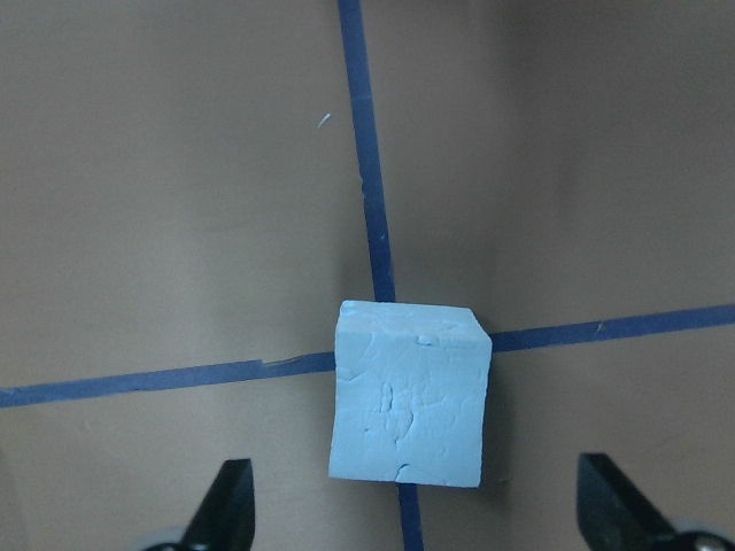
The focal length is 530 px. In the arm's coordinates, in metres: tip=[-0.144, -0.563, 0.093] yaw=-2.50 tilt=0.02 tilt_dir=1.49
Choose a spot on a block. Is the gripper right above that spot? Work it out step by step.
Block: pixel (411, 361)
Going straight down, the gripper lands at: (405, 416)
Offset right in the picture ≈ 0.002 m
Offset up in the picture ≈ 0.021 m
Picture right, in the arm's axes = (cos(yaw), sin(yaw)) = (cos(-2.50), sin(-2.50)) = (-0.801, -0.598)
Picture up, in the arm's axes = (-sin(yaw), cos(yaw)) = (0.598, -0.801)
Move = offset right × picture right + offset up × picture up = 0.002 × (-0.801, -0.598) + 0.021 × (0.598, -0.801) = (0.011, -0.018) m
New position = tip + move = (-0.144, -0.563) + (0.011, -0.018) = (-0.133, -0.581) m
Length of the move = √(0.011² + (-0.018)²) = 0.021 m
Lined up (within 0.02 m)? 0.021 ≥ 0.02, so no
